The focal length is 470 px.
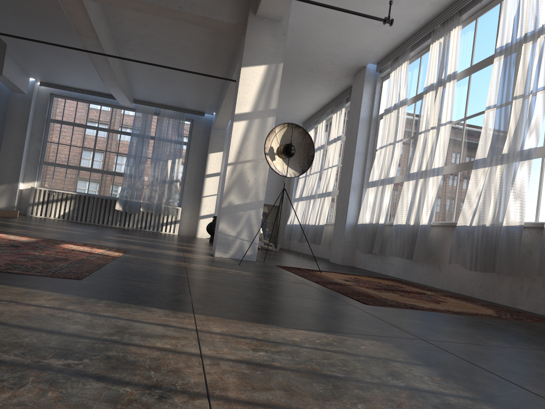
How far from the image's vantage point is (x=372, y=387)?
1401mm

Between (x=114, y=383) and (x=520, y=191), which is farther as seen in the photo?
(x=520, y=191)

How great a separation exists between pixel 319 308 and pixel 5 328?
1767 millimetres

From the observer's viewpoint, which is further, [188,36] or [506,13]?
[188,36]

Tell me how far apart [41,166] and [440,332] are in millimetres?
14398

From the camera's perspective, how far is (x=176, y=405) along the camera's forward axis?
1.07 metres

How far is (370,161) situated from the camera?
9.26 meters

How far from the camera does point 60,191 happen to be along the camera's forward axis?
14.0 metres

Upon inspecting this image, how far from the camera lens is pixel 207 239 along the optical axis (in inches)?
538

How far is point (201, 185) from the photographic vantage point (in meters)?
15.3

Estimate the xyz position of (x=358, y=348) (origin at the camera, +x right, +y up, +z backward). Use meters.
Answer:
(0.27, -0.54, -1.91)

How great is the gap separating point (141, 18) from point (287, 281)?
650 cm

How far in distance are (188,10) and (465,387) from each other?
650cm

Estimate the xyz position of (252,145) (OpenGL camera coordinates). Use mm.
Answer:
(-576, 980, -6685)

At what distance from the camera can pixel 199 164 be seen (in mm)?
15279

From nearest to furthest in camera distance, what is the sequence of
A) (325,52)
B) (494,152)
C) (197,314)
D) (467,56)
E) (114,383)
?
(114,383)
(197,314)
(494,152)
(467,56)
(325,52)

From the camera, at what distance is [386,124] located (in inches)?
340

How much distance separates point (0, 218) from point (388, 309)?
9012 millimetres

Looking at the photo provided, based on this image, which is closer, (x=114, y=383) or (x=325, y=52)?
(x=114, y=383)

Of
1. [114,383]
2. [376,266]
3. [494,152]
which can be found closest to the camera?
[114,383]

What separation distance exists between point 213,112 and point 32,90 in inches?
207

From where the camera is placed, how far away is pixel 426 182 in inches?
262

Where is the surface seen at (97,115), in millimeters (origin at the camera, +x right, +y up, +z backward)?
(-6031, 3051, -14537)
